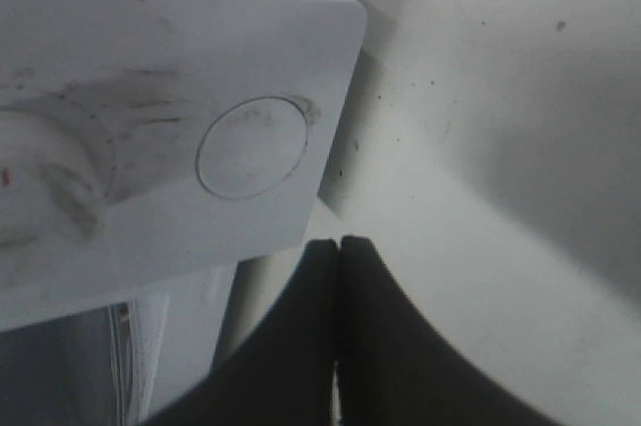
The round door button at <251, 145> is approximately 3.5 cm in width.
